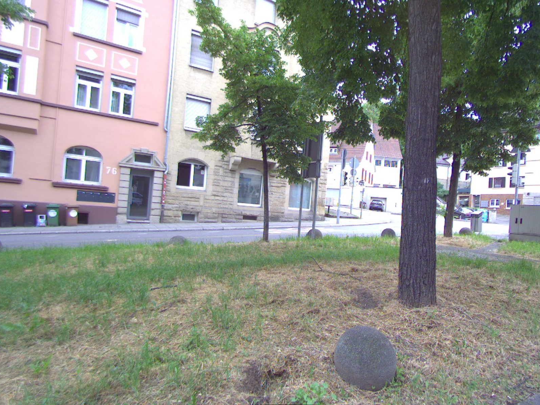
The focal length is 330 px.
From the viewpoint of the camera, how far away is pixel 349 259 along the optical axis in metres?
5.99

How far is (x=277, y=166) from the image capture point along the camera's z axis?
8.84 m

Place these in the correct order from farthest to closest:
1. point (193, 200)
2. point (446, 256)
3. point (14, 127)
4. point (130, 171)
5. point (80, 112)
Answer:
point (193, 200) > point (130, 171) > point (80, 112) > point (14, 127) > point (446, 256)

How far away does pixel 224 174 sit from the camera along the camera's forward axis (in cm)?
1850

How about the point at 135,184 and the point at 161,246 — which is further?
the point at 135,184

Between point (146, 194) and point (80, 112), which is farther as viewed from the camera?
point (146, 194)

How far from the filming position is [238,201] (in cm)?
1926

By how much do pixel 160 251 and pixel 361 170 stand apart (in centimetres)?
4368

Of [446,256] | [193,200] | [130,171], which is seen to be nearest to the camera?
[446,256]

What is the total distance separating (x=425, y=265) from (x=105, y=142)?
49.3 ft

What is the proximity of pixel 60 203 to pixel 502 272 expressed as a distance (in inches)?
644

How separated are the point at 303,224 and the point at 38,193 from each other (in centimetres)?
1224

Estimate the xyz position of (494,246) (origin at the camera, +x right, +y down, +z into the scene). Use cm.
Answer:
(674, 127, 960)

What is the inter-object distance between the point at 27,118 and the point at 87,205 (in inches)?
159

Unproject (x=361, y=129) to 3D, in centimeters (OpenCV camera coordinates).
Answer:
(164, -126, 587)

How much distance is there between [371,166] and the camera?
53.0m

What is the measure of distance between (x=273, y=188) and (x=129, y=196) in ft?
25.4

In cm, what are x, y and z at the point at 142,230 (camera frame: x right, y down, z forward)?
(-511, 110, 1373)

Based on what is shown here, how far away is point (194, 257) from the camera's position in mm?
6104

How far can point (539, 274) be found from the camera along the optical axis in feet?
18.0

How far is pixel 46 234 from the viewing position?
38.9 feet

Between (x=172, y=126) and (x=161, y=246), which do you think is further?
(x=172, y=126)

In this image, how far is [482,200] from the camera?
48.8 metres
